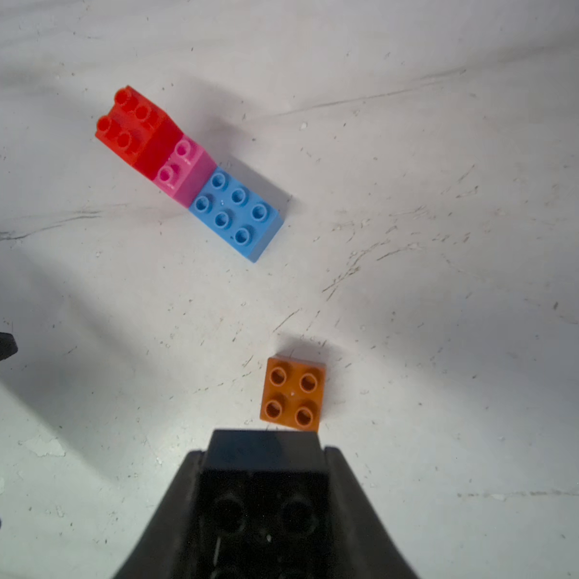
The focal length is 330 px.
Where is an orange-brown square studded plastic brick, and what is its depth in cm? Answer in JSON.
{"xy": [293, 391], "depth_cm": 17.7}
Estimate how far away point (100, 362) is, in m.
0.224
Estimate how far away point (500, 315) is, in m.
0.172
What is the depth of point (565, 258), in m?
0.169
